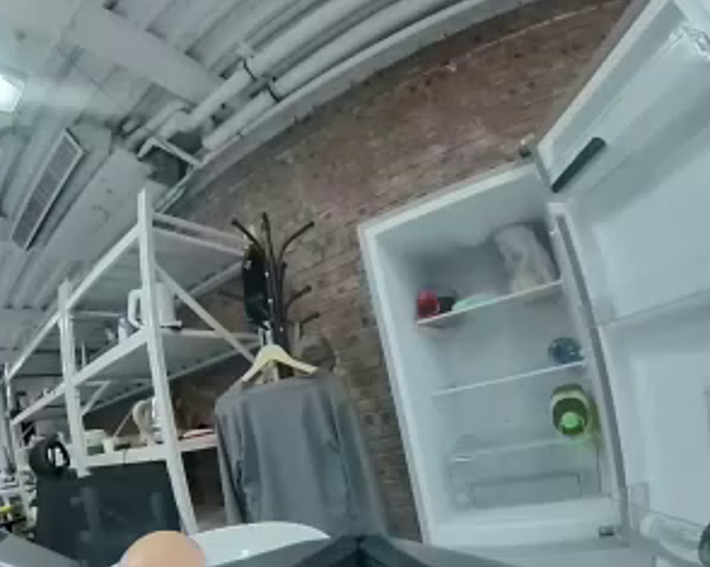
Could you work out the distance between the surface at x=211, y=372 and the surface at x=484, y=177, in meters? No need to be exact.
Around 1.72 m.
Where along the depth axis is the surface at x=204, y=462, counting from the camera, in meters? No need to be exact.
1.87 m.
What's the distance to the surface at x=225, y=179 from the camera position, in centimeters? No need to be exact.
Maybe 217 cm.
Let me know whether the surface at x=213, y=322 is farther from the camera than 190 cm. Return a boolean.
False
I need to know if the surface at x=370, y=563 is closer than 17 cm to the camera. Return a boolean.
True
